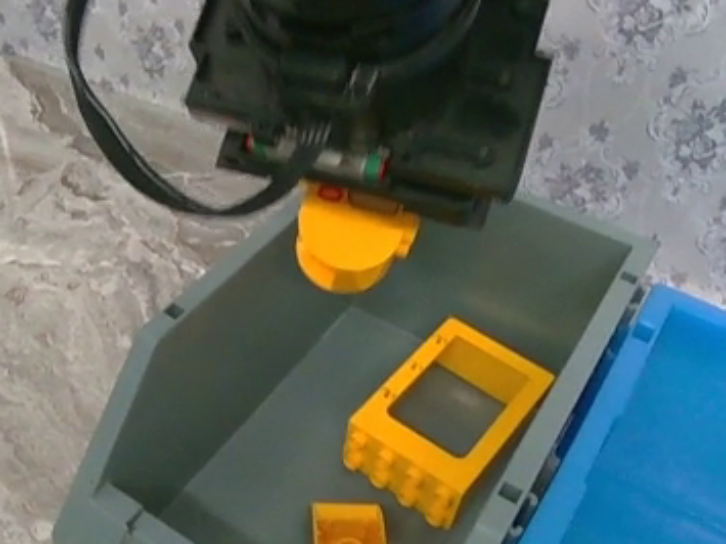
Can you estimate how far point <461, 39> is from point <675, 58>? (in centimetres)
They're about 34.2 cm apart.
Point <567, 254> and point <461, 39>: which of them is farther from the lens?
Point <567, 254> is farther.
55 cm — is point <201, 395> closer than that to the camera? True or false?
True
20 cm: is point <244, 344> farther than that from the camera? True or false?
True
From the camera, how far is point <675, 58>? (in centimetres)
Maybe 49.7 cm.
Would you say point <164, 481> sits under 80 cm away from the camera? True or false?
True
